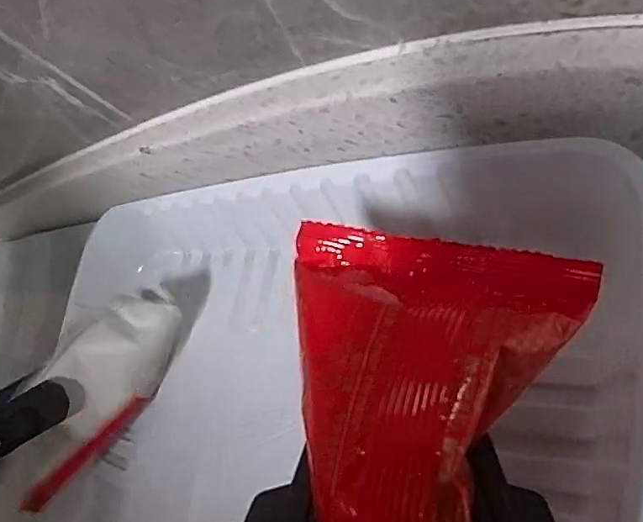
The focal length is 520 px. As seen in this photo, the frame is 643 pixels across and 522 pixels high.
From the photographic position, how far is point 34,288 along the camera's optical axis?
1.194ft

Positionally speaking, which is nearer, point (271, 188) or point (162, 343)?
point (271, 188)

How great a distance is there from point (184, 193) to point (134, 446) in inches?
4.86

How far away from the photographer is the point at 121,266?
26.8 centimetres

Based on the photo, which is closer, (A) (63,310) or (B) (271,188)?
(B) (271,188)

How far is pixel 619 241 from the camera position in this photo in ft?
0.38

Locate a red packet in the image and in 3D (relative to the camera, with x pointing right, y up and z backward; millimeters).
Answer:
[418,390], at (18, -24, -91)

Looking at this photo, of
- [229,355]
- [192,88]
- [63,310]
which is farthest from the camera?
[63,310]

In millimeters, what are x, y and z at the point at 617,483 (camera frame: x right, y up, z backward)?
(66, -49, -93)

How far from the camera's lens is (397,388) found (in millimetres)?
93

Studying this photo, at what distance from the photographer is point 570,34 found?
112mm

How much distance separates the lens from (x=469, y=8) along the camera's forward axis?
12.1 centimetres

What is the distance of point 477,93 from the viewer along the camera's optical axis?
0.434ft

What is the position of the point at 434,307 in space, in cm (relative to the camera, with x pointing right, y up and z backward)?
(2.3, -1.0, -10.4)

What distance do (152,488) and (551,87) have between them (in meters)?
0.23

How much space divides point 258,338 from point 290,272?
0.097 feet

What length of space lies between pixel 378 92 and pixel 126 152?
0.14m

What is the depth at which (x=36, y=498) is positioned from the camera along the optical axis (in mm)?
195
